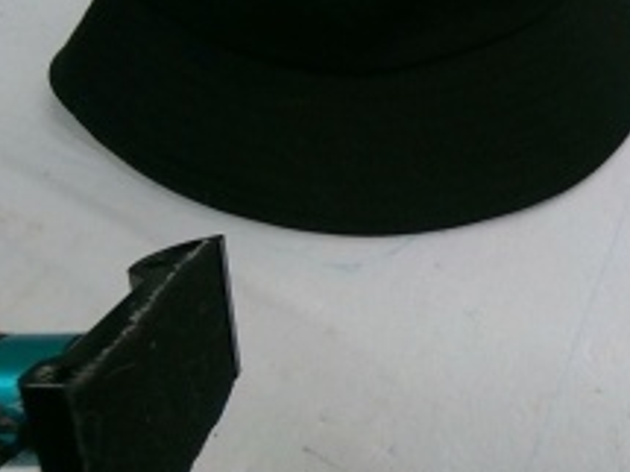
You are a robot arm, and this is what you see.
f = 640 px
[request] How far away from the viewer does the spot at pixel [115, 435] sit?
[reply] Around 7.2 cm
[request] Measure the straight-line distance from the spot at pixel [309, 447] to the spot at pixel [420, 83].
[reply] Around 14.1 cm
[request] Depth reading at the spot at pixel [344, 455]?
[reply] Around 19.8 cm
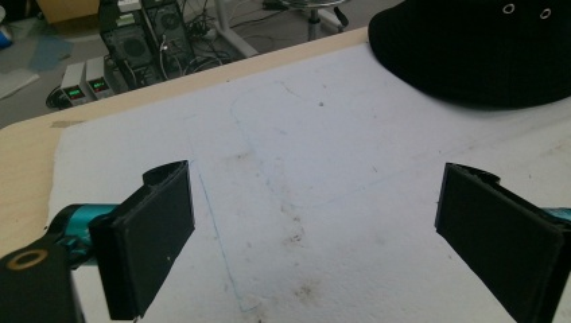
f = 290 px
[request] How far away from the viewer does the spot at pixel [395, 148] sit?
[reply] Around 26.4 cm
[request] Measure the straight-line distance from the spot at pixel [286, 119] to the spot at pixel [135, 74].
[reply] Around 122.0 cm
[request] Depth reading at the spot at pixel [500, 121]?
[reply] Around 27.9 cm
